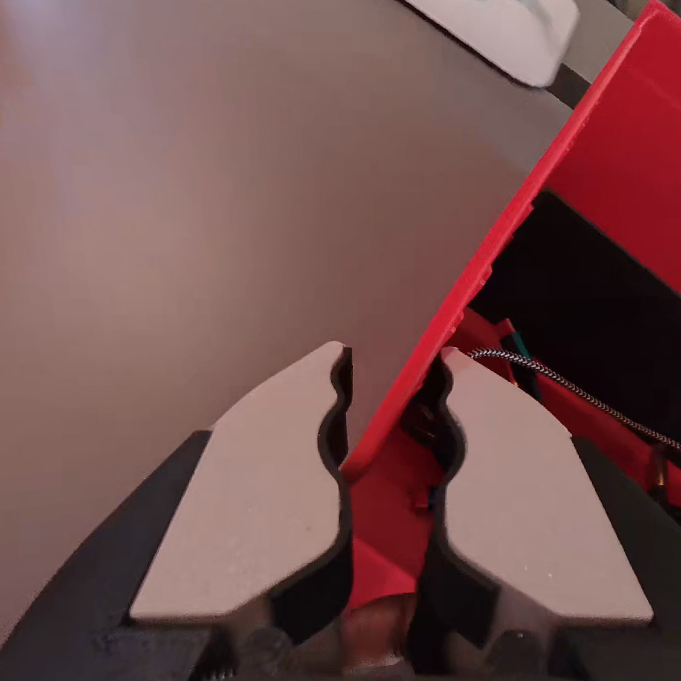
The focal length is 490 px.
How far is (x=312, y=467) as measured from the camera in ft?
0.28

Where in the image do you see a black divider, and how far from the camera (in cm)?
(660, 398), 20.8 cm

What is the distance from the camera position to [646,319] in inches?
7.32

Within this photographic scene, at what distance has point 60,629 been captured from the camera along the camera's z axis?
6.3 centimetres

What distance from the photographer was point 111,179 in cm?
22.8

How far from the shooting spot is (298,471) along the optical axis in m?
0.09

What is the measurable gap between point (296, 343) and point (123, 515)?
141 millimetres

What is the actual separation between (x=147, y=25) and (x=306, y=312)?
17.5 centimetres

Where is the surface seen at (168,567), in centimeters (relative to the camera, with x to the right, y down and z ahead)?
(-2.4, 3.2, 7.0)

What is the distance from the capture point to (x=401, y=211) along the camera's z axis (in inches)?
10.59

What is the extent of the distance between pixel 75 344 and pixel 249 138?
5.28 inches

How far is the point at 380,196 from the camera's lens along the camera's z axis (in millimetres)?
269

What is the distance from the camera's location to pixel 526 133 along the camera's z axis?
1.095 feet

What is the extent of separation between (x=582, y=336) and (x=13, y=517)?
224 millimetres

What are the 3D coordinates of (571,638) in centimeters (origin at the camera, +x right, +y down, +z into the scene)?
(2.9, 3.8, 5.6)

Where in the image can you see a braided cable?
(629,423)
